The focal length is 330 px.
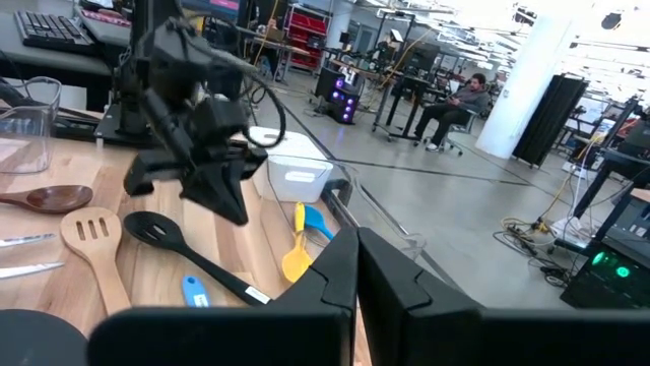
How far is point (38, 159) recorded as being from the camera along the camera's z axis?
0.49 meters

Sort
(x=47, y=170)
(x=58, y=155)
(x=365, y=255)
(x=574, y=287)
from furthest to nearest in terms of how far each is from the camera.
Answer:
(x=574, y=287) > (x=58, y=155) > (x=47, y=170) > (x=365, y=255)

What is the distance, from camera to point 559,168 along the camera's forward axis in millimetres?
5971

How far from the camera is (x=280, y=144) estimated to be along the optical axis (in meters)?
0.72

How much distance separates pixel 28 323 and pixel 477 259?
2721 mm

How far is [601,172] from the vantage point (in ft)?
10.12

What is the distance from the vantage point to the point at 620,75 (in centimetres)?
485.4

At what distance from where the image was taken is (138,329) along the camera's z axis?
35mm

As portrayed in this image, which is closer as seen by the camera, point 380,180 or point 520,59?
point 380,180

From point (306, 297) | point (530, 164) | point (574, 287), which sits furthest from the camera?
point (530, 164)

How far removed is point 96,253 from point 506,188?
5034mm

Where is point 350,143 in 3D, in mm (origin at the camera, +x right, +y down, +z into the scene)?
(341, -542, 4405)

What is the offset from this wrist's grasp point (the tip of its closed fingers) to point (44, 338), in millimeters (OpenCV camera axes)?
(-232, 102, 150)

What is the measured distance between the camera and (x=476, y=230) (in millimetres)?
3033

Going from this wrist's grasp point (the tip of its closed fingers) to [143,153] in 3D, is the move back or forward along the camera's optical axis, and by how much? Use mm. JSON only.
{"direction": "forward", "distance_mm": 217}

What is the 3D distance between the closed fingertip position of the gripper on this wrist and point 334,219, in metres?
0.52

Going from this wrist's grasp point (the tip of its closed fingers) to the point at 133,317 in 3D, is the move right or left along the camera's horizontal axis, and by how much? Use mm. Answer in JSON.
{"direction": "left", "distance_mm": 31}

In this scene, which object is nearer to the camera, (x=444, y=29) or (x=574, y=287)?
(x=574, y=287)

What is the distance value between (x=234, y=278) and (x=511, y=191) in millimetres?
4924

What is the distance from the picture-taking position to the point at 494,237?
118.10 inches

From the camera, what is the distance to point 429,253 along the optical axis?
2.41 meters

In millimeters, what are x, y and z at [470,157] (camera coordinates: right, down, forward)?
(2453, -465, 5559)

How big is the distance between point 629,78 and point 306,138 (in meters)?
6.14

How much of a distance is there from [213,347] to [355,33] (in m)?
6.04

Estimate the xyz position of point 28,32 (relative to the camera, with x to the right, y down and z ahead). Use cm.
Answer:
(-78.1, -40.2, 86.9)

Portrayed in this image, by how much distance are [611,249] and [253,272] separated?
2.69m
